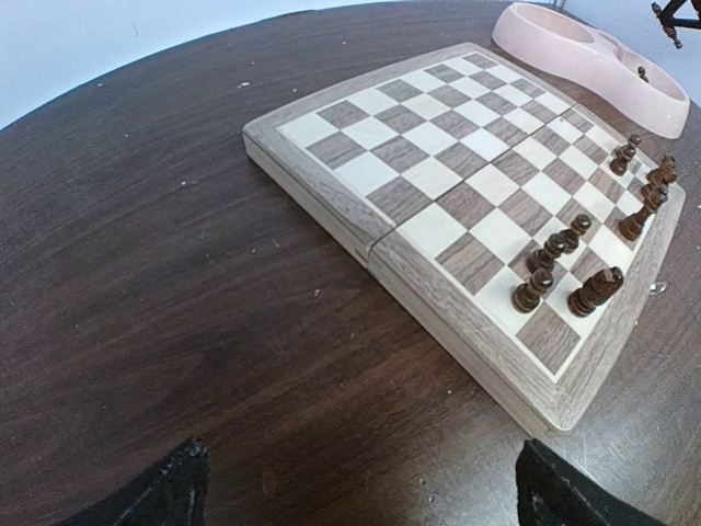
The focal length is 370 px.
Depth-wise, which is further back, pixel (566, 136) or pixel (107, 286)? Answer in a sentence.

Pixel (566, 136) lies farther out.

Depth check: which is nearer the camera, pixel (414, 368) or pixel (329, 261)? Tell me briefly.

Pixel (414, 368), it seems.

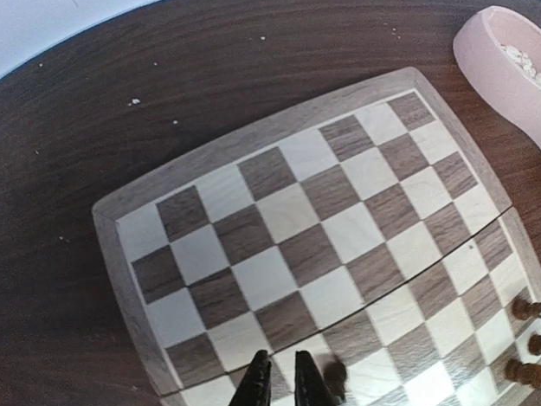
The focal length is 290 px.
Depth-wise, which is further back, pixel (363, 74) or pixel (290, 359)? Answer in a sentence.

Pixel (363, 74) lies farther out.

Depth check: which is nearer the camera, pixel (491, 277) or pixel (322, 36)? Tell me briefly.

Pixel (491, 277), it seems.

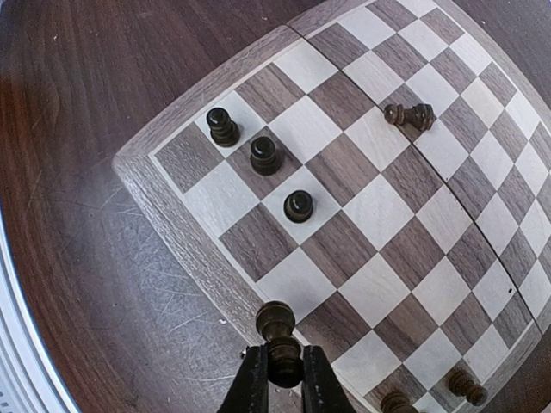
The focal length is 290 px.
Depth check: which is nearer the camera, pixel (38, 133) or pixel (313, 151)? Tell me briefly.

Pixel (313, 151), it seems.

